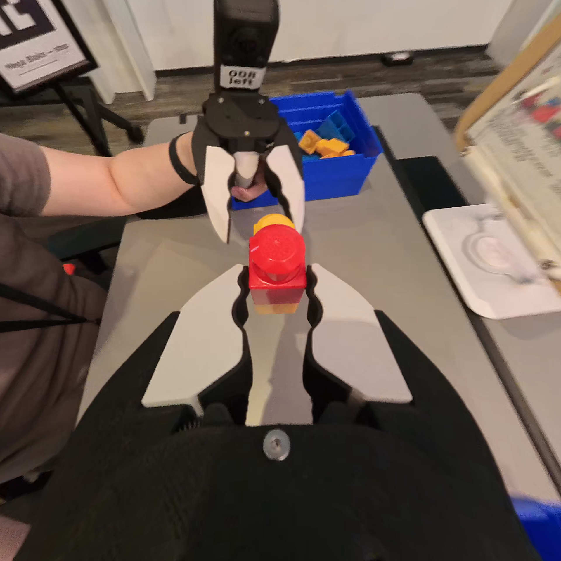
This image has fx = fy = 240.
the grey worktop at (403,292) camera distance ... 0.39 m
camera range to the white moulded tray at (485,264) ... 0.40 m
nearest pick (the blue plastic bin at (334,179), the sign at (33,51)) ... the blue plastic bin
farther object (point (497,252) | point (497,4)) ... point (497,4)
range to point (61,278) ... 0.41 m
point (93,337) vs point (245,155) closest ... point (245,155)
